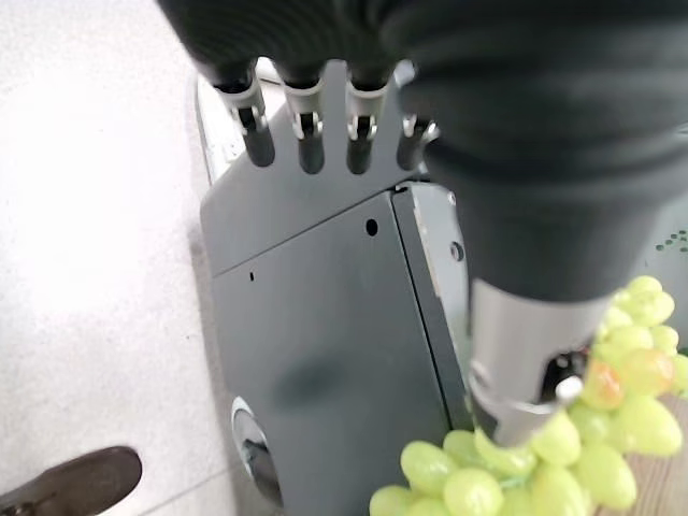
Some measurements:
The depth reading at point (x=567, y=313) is 2.4 in.
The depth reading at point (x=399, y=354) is 8.4 in.
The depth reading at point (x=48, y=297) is 17.0 in.
